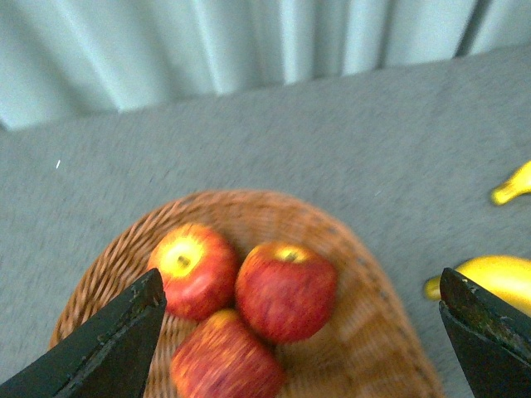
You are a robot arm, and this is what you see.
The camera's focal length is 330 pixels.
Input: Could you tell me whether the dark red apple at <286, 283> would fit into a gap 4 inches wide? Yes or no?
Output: Yes.
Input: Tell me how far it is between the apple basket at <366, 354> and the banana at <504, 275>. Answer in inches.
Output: About 5.1 inches.
